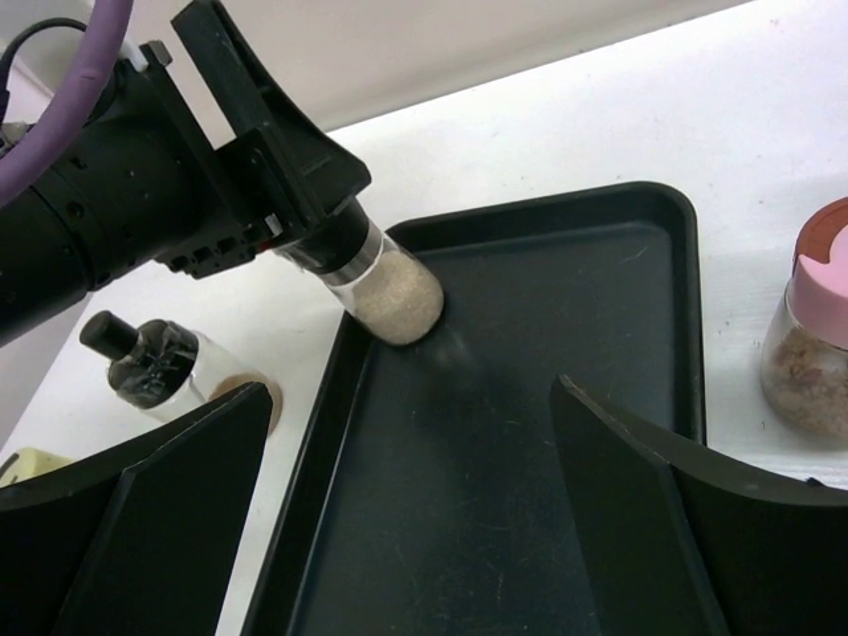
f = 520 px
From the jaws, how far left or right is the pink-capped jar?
Measured sideways from the fingers, the position of the pink-capped jar is 6.1 inches right.

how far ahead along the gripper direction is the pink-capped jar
The approach depth from the fingertips to the pink-capped jar is about 1.6 inches.

